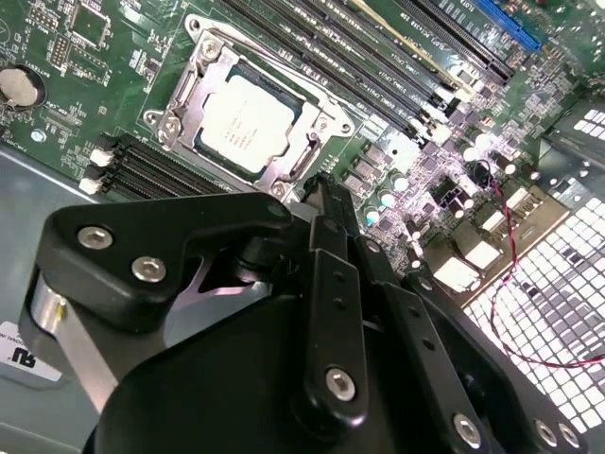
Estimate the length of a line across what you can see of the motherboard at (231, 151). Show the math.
Real span ≈ 30.8 cm
Opposite edges: (22, 151), (539, 151)
Span in the image = 539 − 22 = 517 px
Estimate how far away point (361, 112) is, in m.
0.21
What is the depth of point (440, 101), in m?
0.20
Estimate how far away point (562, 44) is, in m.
0.16
